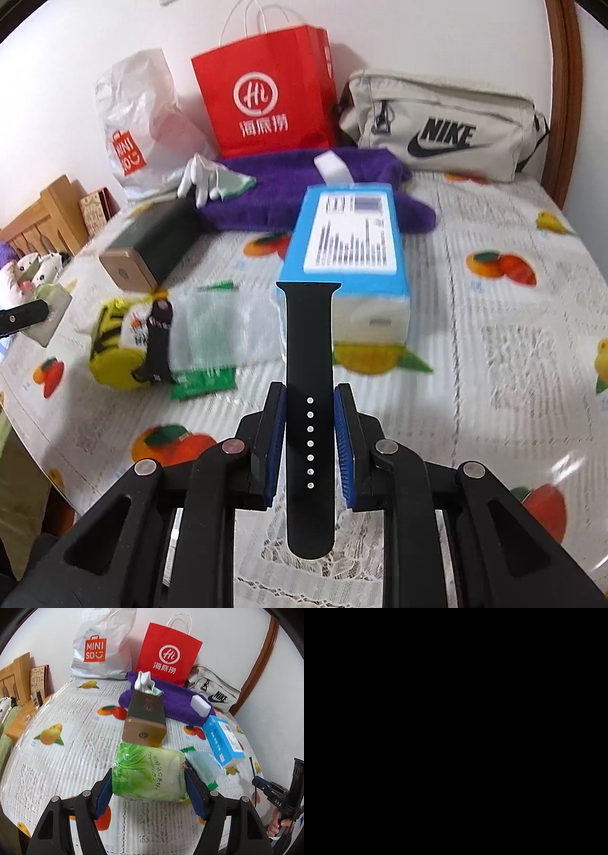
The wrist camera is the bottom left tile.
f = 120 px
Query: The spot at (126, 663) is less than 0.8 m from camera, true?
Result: yep
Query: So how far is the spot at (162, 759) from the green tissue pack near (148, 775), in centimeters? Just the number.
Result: 2
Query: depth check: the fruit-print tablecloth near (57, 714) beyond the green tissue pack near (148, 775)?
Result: yep
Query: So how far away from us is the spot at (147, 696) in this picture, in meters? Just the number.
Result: 0.27
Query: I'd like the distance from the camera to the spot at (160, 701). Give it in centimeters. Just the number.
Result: 27
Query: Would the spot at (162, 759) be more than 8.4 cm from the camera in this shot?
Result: yep
